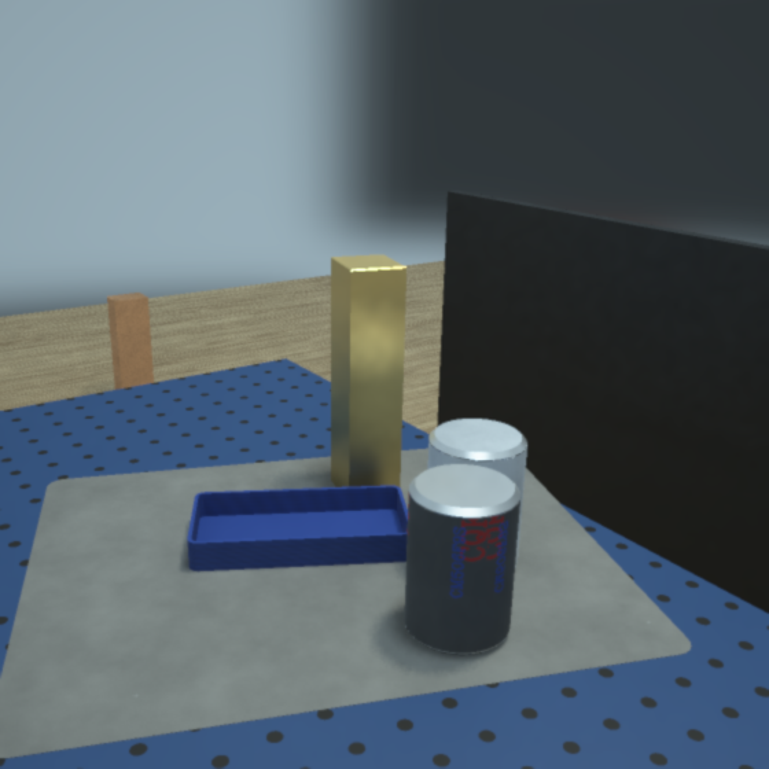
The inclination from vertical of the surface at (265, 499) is 1 deg.
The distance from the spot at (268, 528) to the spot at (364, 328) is 7 inches.
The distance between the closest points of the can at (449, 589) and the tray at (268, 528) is 2 inches.
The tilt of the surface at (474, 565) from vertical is 0 deg.
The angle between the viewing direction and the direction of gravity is 70 deg.
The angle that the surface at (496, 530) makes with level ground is 90 deg.
